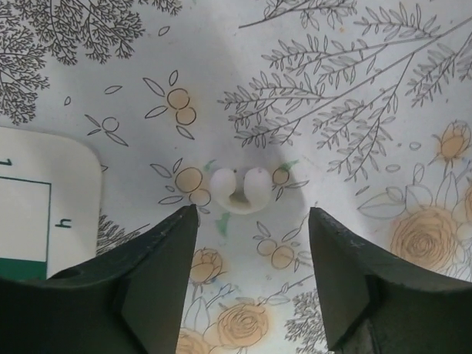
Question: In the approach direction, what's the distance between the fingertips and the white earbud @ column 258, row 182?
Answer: Roughly 1.6 cm.

